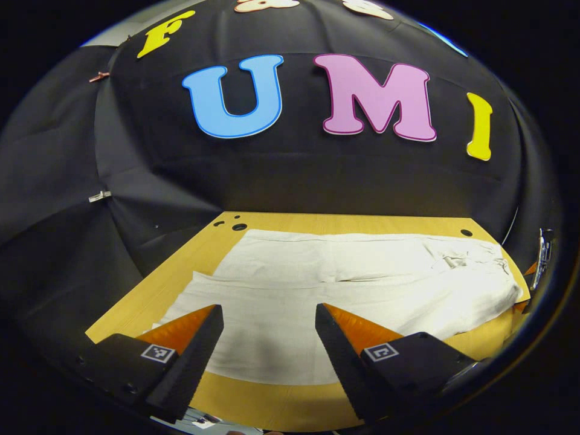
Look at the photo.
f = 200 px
Is the white trousers at (x=341, y=290) nearer than 200 mm to the camera or not? Return JSON.
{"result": false}
What's the distance from my viewpoint to the spot at pixel (x=325, y=116) in millimeters? Return JSON.
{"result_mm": 434}
In this picture, how far from the camera is the spot at pixel (x=141, y=209) in millimeters? Return JSON.
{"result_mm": 614}
Depth-wise, the spot at pixel (x=180, y=322) or the spot at pixel (x=269, y=96): which comes first? Return JSON.
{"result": "spot at pixel (x=180, y=322)"}
